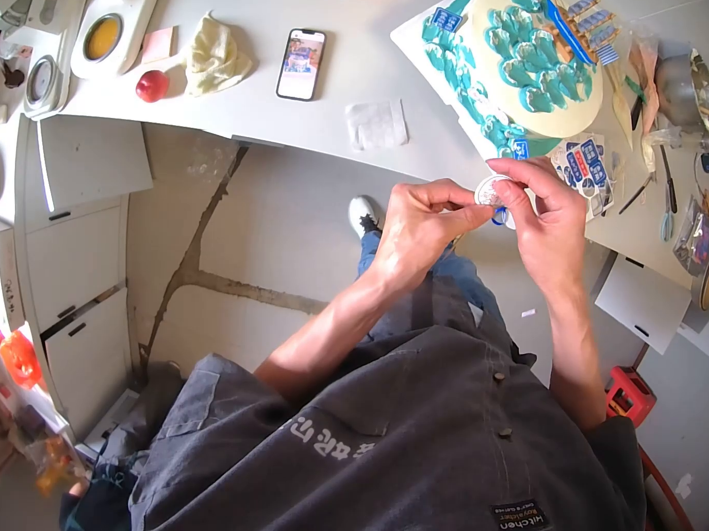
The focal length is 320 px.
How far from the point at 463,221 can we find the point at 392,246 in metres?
0.071

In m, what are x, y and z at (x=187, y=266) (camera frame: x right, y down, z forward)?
(-0.845, 0.019, 1.461)

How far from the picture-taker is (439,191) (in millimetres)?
288

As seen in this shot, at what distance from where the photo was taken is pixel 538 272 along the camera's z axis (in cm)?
25.0

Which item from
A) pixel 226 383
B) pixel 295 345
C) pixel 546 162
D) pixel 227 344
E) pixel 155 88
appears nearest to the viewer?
pixel 546 162

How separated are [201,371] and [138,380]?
6.901ft

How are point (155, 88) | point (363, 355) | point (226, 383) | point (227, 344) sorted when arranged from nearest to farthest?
point (226, 383) < point (363, 355) < point (155, 88) < point (227, 344)

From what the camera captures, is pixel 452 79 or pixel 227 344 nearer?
pixel 452 79

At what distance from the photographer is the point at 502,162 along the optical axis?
25.2 centimetres

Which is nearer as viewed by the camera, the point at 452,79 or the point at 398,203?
the point at 398,203

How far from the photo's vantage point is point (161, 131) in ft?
3.688

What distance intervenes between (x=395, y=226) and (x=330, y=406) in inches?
6.69

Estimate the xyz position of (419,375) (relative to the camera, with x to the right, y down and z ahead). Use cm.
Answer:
(6.7, 11.2, 30.6)

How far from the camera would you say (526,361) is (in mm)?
499

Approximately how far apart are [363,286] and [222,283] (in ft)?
4.400

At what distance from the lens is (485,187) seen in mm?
274

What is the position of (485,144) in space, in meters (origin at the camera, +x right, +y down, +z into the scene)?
(0.207, -0.181, 0.437)

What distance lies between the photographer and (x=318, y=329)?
326mm

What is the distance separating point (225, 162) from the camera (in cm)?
126.9

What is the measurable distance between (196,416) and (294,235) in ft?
4.000

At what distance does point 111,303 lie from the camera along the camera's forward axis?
4.105 ft

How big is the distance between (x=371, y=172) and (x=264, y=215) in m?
0.515
